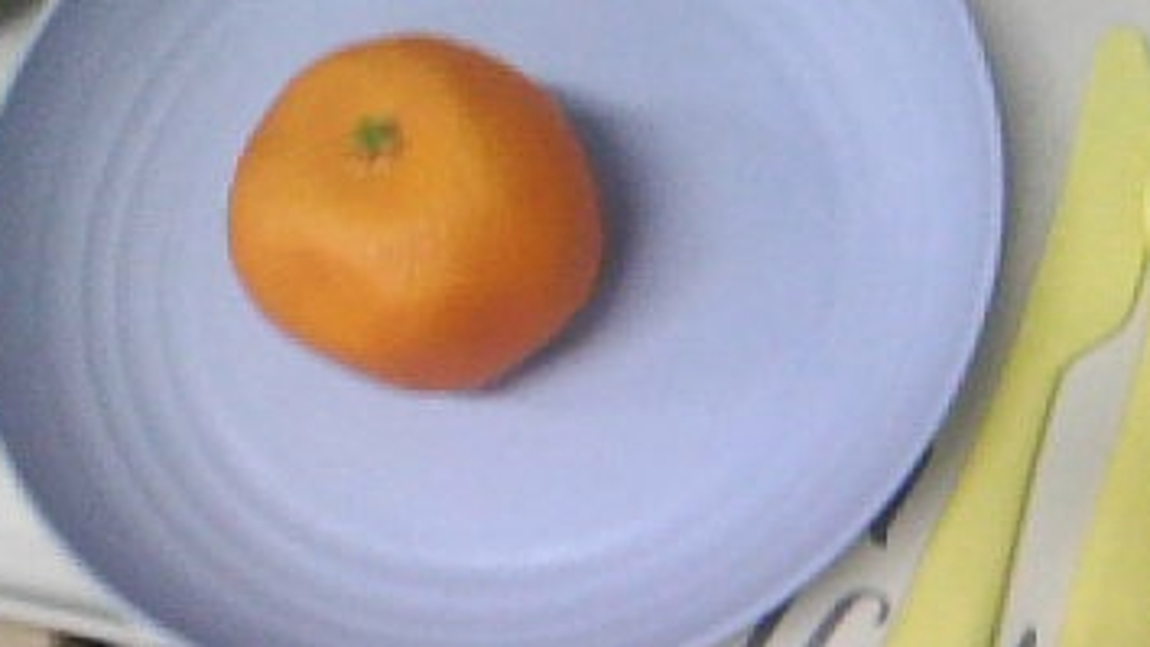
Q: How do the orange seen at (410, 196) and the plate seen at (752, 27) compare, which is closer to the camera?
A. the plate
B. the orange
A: B
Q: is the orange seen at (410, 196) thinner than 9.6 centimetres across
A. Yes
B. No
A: A
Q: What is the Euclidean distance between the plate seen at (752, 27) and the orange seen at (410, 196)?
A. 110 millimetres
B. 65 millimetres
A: A
